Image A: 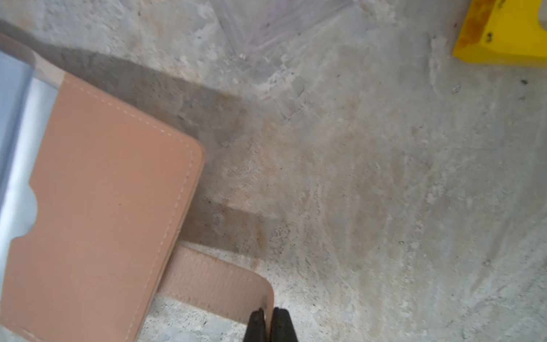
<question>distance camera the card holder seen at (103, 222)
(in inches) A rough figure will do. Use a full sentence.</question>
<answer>The photo places the card holder seen at (103, 222) at a depth of 4 inches.</answer>
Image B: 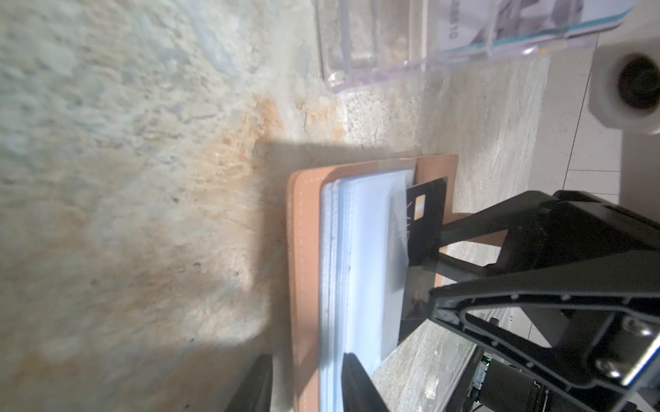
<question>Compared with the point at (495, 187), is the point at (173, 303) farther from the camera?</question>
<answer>nope</answer>
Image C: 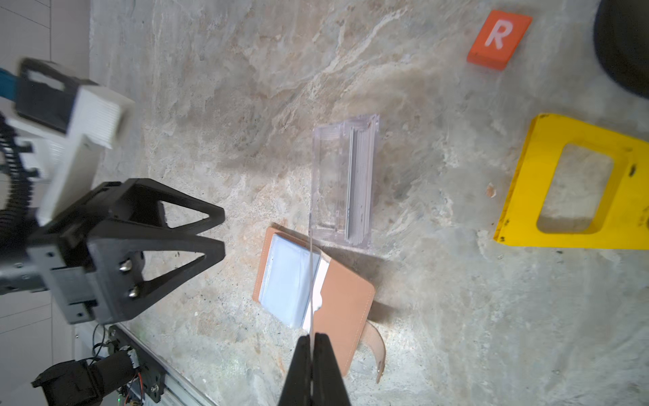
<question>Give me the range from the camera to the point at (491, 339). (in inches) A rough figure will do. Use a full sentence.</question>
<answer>The range from the camera to the point at (491, 339) is 8 inches.</answer>
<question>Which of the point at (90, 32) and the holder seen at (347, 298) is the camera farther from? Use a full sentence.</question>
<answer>In terms of distance to the camera, between the point at (90, 32) and the holder seen at (347, 298) the larger belongs to the point at (90, 32).</answer>
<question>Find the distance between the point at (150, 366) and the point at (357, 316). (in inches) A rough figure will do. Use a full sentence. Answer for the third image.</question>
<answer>The segment joining the point at (150, 366) and the point at (357, 316) has a length of 19 inches.</answer>
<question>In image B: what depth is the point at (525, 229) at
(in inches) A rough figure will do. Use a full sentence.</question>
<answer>The distance from the camera to the point at (525, 229) comes out to 6 inches.</answer>
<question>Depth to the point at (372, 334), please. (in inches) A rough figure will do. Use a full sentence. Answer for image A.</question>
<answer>The distance from the camera to the point at (372, 334) is 6 inches.</answer>
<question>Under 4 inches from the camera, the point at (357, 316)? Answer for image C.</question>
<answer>nope</answer>
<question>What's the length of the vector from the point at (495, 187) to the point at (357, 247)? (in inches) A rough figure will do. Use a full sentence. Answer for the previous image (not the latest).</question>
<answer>The direct distance between the point at (495, 187) and the point at (357, 247) works out to 11 inches.</answer>
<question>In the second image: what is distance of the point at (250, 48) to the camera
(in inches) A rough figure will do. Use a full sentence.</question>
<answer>The z-distance from the camera to the point at (250, 48) is 3 inches.</answer>
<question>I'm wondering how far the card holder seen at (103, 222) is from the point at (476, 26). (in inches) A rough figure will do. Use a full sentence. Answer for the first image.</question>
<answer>The estimated distance from the card holder seen at (103, 222) to the point at (476, 26) is 7 inches.</answer>
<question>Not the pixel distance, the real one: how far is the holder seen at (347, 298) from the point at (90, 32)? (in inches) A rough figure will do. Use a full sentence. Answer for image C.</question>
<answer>The vector from the holder seen at (347, 298) to the point at (90, 32) has a length of 29 inches.</answer>
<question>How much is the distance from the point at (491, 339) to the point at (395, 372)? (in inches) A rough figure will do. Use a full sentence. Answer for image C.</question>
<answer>The point at (491, 339) and the point at (395, 372) sit about 4 inches from each other.</answer>
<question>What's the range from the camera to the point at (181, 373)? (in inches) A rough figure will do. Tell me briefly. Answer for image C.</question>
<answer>The scene depth at the point at (181, 373) is 17 inches.</answer>
